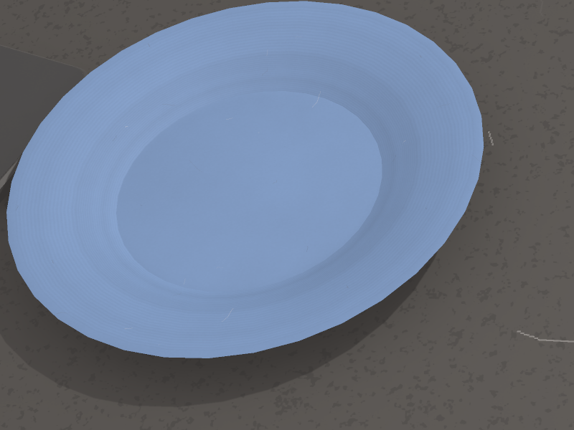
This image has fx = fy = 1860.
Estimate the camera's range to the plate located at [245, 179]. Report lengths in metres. 0.681m
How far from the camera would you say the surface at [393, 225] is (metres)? 0.641m
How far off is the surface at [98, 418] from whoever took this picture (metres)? 0.625m
